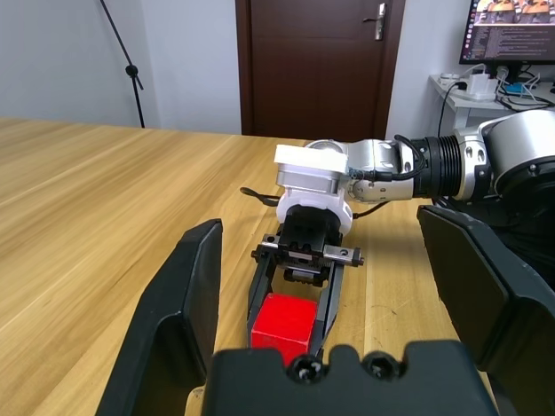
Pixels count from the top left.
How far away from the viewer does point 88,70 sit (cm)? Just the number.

152.2

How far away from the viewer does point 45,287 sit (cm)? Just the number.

33.4

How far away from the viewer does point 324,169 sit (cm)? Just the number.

25.4

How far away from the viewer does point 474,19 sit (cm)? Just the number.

139.6

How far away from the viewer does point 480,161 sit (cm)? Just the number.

32.0

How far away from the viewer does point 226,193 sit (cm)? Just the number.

52.9

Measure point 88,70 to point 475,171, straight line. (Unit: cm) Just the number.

166.6

